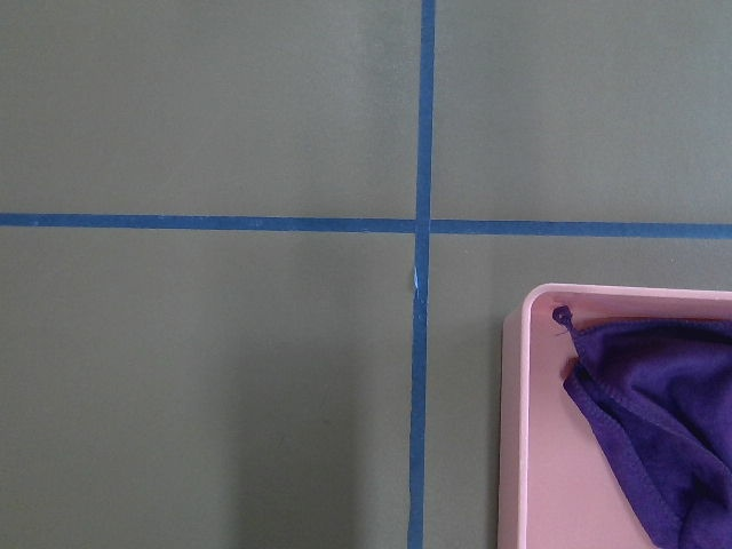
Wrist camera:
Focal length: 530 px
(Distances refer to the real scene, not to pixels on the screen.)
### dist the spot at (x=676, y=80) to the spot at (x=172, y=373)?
Approximately 41.5 centimetres

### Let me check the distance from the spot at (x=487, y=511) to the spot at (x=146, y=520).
Approximately 23.6 centimetres

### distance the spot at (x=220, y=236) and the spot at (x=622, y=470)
Approximately 31.5 centimetres

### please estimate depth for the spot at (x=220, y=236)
Approximately 38.5 centimetres

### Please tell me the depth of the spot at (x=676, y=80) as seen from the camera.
Approximately 37.3 centimetres

